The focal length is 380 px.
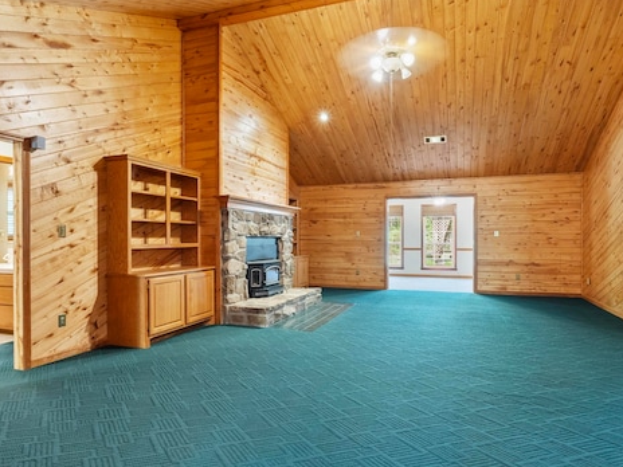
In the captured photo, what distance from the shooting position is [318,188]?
9.47 m

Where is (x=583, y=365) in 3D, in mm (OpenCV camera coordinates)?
(2553, 1240, 3380)

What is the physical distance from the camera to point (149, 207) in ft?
15.9

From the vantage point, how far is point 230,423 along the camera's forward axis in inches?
97.0

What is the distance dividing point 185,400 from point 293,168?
6610 mm

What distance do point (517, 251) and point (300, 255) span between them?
4.83 m

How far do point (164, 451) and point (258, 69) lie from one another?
5.54 m

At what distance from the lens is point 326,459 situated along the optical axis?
202cm

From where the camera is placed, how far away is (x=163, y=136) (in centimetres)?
512

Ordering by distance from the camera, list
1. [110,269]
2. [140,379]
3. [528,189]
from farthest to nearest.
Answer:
[528,189] > [110,269] > [140,379]

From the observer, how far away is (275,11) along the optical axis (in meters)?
4.94

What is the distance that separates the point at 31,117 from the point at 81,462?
317 cm

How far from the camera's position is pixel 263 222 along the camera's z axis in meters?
6.27

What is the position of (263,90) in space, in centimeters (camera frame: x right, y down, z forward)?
(-79, -243, 652)

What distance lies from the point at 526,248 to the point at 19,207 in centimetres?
833

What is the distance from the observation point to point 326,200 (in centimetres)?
940

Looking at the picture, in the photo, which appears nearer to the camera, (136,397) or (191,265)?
(136,397)

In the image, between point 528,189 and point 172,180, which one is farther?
point 528,189

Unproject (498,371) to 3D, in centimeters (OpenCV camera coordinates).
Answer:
(169, 124, 329)

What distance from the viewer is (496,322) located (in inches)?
206

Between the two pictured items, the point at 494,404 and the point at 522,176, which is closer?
the point at 494,404

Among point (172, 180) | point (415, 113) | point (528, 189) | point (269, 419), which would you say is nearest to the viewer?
point (269, 419)

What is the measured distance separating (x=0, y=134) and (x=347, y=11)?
407 cm
